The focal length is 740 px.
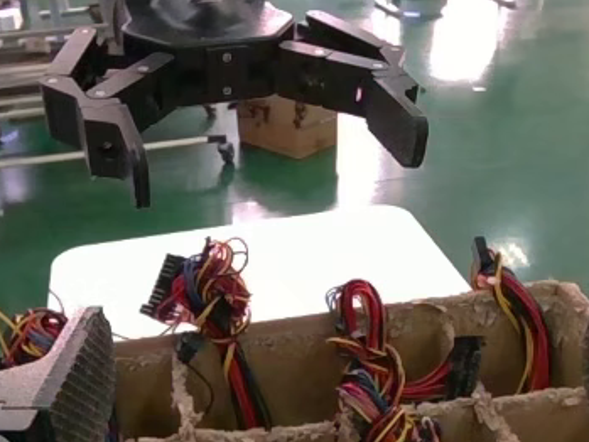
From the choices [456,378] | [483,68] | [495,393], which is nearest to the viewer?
[456,378]

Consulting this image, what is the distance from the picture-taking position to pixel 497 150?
330.9 centimetres

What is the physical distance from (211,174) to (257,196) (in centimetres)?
28.1

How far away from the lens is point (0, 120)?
3.814 metres

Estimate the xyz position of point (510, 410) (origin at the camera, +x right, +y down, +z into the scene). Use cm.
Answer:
(13.5, 11.9, 45.2)

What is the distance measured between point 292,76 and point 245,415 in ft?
0.836

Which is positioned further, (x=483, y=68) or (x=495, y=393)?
(x=483, y=68)

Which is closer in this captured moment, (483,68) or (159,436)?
(159,436)

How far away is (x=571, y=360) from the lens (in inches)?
20.25

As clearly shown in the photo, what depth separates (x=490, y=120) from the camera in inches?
141.46

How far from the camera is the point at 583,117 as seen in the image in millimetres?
3600

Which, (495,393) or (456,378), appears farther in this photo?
(495,393)

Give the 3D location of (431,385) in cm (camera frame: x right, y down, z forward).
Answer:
(9.3, 11.2, 49.2)

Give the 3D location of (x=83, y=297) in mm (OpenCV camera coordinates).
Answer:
(-311, 114, 1080)

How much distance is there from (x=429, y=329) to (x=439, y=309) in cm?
1.6

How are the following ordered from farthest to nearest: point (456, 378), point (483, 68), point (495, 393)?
point (483, 68) → point (495, 393) → point (456, 378)

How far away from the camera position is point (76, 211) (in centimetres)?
285.7

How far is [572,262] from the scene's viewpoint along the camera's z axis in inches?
98.47

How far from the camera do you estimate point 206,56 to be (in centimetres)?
33.8

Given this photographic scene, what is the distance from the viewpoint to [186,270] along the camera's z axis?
0.460 metres

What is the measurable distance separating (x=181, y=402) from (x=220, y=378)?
5.4cm

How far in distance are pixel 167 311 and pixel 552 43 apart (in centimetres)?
460.4

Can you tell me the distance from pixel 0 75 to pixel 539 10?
12.357ft
